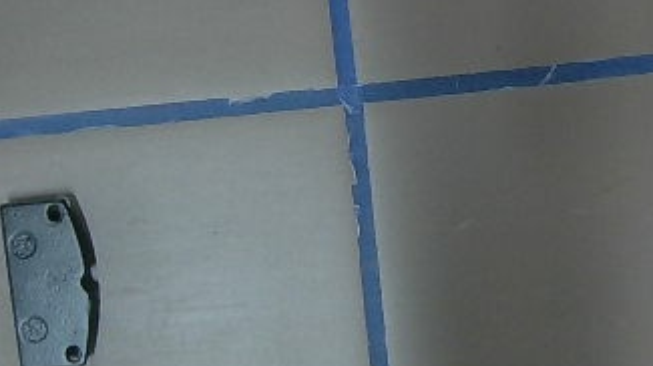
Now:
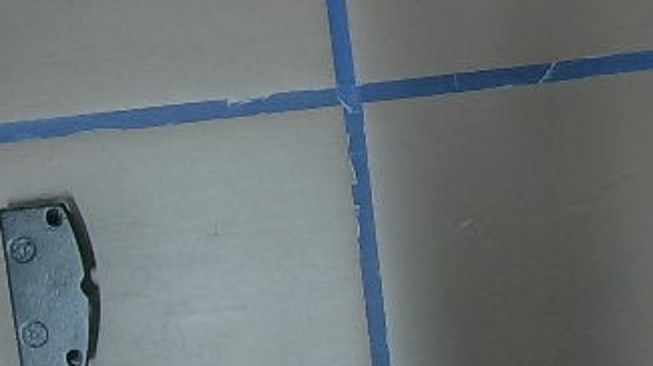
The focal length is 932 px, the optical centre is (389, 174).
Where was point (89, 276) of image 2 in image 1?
[89, 272]
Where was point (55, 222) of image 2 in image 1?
[56, 218]
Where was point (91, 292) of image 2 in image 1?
[91, 288]
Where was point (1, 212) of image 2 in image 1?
[2, 207]
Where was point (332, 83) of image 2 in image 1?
[333, 83]
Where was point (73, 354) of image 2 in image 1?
[72, 350]
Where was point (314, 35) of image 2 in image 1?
[316, 35]
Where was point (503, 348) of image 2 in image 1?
[501, 349]
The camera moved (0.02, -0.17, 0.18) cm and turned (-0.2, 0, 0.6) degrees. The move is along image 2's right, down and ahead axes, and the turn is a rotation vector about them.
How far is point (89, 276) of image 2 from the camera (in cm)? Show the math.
Match in image 1: (89, 272)
Lens distortion: small
With the camera's turn undone = (89, 272) rotated by (0.2, 0, -0.6) degrees = (90, 272)
Disparity in y = 272 - 276 = -4 px, too small to triangulate
Estimated depth ≈ 49.0 cm
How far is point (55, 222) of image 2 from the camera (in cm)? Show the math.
Match in image 1: (56, 218)
Lens distortion: small
With the camera's turn undone = (56, 218) rotated by (0.2, 0, -0.6) degrees = (57, 218)
Disparity in y = 218 - 222 = -4 px, too small to triangulate
Estimated depth ≈ 48.5 cm
